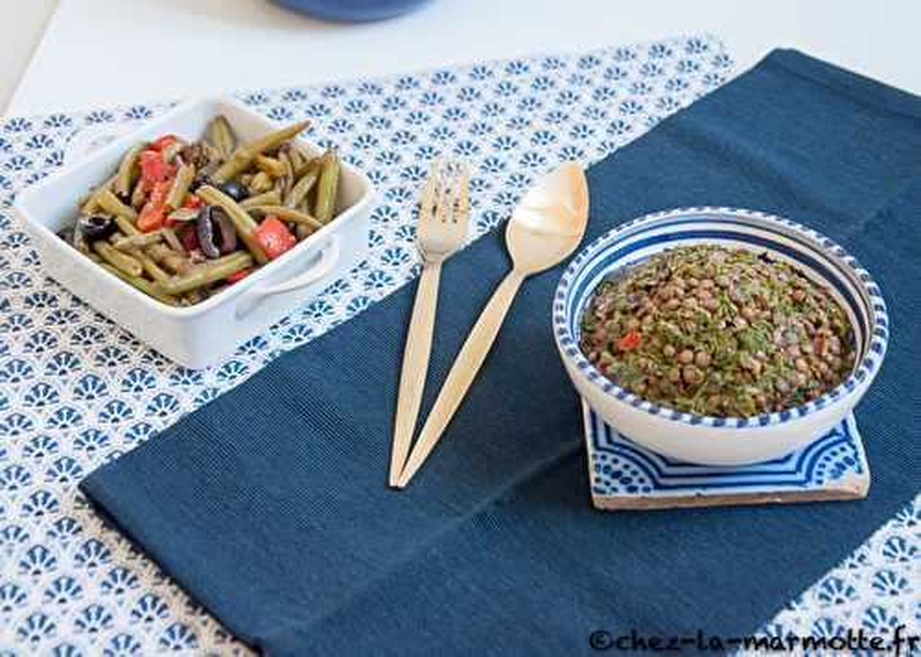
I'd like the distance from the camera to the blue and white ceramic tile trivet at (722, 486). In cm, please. 81.5
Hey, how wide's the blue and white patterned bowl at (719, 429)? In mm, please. 136
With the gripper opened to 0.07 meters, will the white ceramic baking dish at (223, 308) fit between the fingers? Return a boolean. false
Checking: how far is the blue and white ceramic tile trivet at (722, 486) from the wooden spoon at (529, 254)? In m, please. 0.173
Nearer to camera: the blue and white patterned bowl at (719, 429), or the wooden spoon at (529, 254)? blue and white patterned bowl
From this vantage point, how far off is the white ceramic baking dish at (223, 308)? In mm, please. 866
